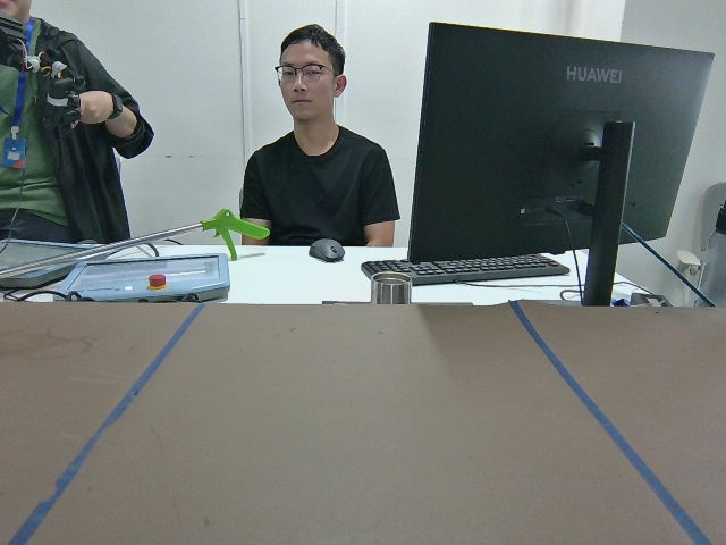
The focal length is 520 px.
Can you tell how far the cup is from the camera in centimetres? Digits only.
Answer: 70.7
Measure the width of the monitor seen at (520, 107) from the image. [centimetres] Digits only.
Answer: 30.9
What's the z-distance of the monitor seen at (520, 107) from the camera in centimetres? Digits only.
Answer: 71.9
